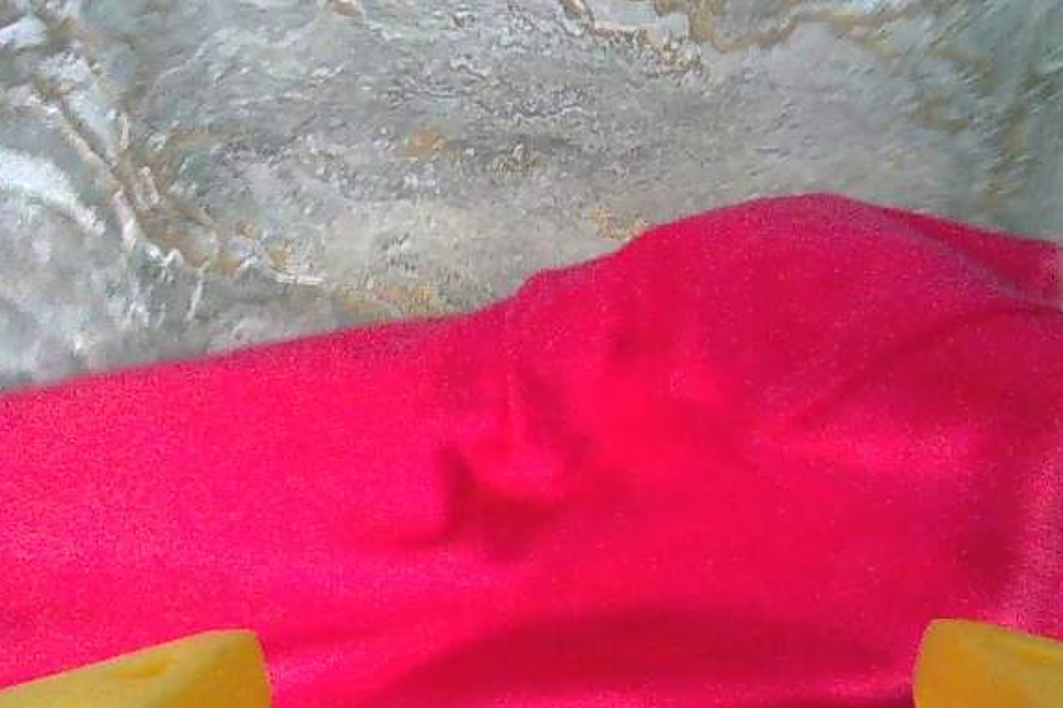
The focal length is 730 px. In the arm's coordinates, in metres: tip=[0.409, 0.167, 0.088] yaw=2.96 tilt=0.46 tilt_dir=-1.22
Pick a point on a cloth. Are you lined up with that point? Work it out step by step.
Cloth: pixel (595, 552)
Spot straight below the gripper: (668, 531)
Offset right in the picture ~ -0.016 m
Offset up in the picture ~ -0.005 m
Picture right, in the arm's axes = (cos(yaw), sin(yaw)) = (cos(2.96), sin(2.96)) = (-0.984, 0.181)
Picture up, in the arm's axes = (-sin(yaw), cos(yaw)) = (-0.181, -0.984)
Move = offset right * picture right + offset up * picture up = -0.016 * (-0.984, 0.181) + (-0.005) * (-0.181, -0.984) = (0.017, 0.002) m
Goal = tip + move = (0.409, 0.167) + (0.017, 0.002) = (0.426, 0.169) m
Length of the move = sqrt(0.017**2 + 0.002**2) = 0.017 m
Lined up (within 0.02 m)? 0.017 < 0.02, so yes
